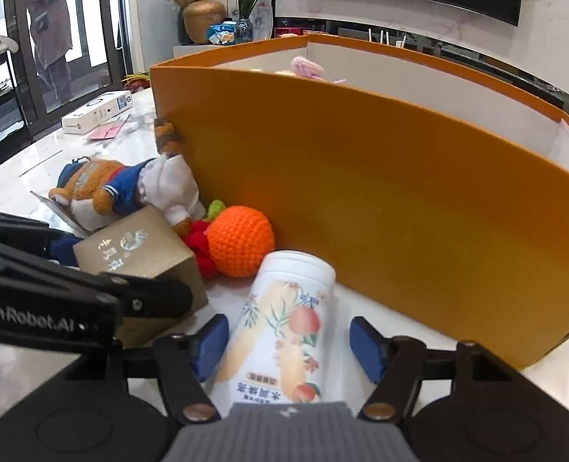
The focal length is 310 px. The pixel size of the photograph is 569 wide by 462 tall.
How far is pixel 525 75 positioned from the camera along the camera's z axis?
97.6 cm

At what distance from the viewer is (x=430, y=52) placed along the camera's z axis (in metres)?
1.210

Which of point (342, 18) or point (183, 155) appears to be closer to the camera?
point (183, 155)

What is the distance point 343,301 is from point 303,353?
0.223 feet

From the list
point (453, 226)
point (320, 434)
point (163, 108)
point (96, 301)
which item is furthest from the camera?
point (163, 108)

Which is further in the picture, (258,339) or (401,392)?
(258,339)

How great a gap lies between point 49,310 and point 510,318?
193 millimetres

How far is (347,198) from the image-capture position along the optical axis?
0.475 feet

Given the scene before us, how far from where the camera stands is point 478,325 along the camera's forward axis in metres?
0.136

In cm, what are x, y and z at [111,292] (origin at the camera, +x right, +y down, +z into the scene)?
(-6.4, 2.2, 9.8)

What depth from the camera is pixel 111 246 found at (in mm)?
151

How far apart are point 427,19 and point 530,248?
156.6 centimetres

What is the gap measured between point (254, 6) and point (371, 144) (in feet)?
6.667

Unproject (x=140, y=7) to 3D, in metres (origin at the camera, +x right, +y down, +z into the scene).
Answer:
(-1.059, -1.660, 1.613)

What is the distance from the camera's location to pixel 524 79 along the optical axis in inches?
39.11

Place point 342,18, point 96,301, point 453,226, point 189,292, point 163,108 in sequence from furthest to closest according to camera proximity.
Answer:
point 342,18 > point 163,108 > point 189,292 > point 453,226 > point 96,301

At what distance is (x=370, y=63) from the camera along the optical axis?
286 mm

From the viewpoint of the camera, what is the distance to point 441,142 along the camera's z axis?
0.103 metres

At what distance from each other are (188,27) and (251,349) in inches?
89.35

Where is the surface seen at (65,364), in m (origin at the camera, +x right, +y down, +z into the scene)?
(-0.132, 0.077, 0.136)

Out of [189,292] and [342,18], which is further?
[342,18]

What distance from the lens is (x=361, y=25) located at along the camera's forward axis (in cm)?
133.5

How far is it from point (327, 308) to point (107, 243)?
12.5 cm
